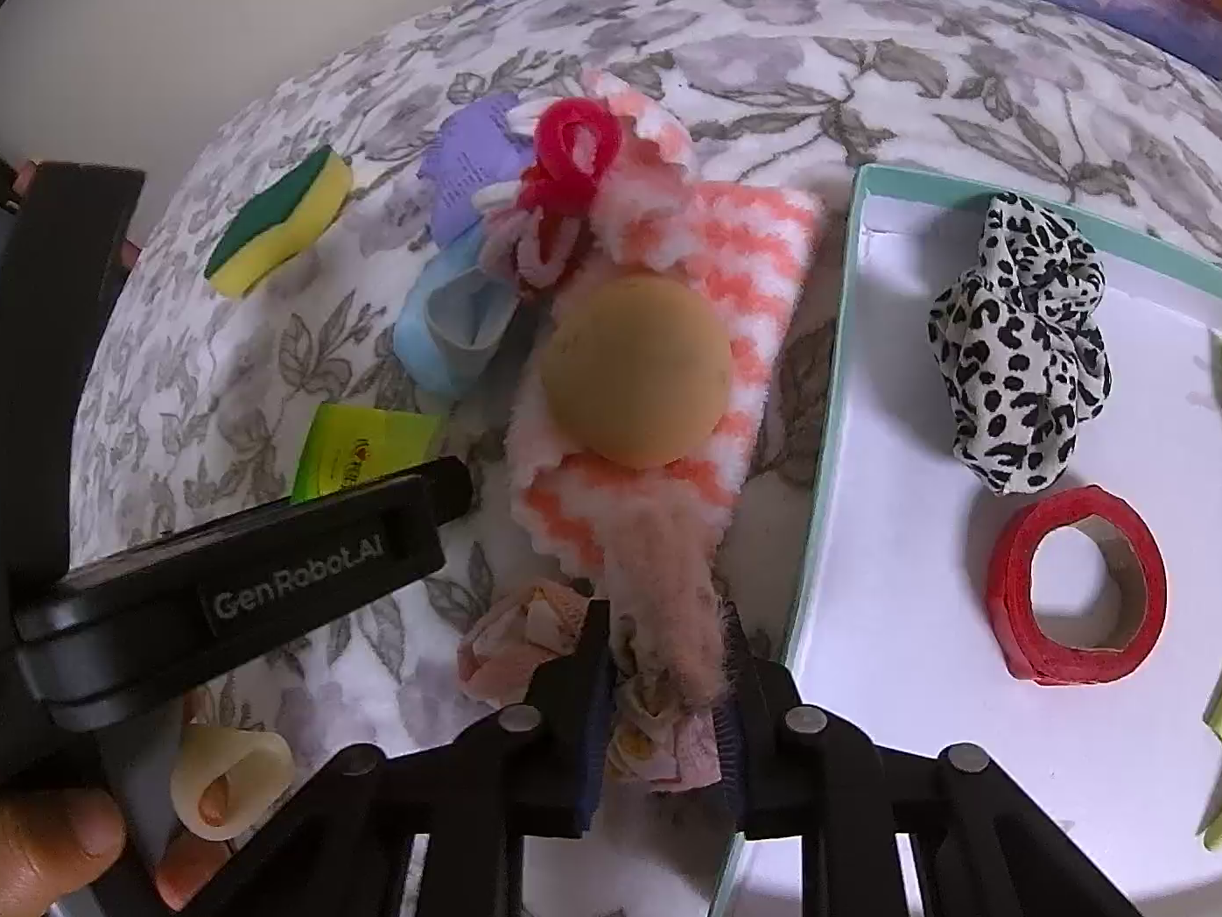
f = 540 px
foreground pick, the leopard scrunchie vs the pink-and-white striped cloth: The leopard scrunchie
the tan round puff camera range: 131mm
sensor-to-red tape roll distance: 117mm
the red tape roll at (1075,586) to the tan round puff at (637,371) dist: 138mm
